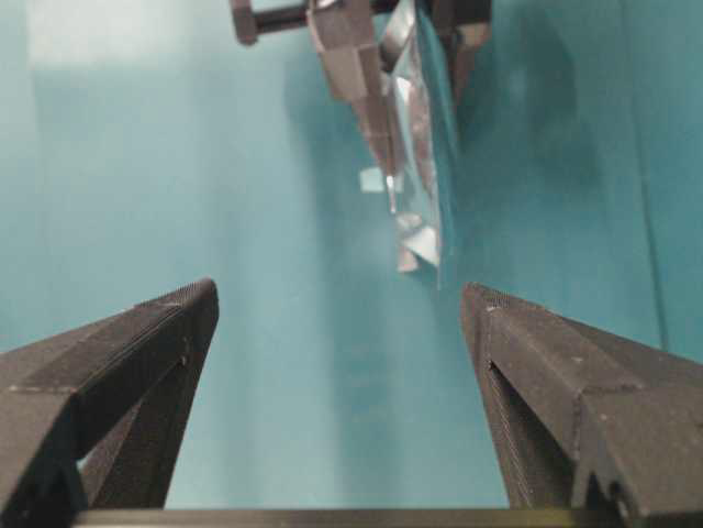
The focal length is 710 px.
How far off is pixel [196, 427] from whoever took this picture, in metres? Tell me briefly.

Pixel [196, 427] is at a depth of 0.406 metres.

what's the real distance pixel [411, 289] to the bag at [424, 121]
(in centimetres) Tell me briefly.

A straight line from pixel [411, 289] to the bag at [424, 121] would be 14.7 centimetres long.

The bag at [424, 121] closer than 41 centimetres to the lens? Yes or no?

yes

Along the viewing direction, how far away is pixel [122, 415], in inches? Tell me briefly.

Pixel [122, 415] lies at roughly 4.2 inches from the camera.

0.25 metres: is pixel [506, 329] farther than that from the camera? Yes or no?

no

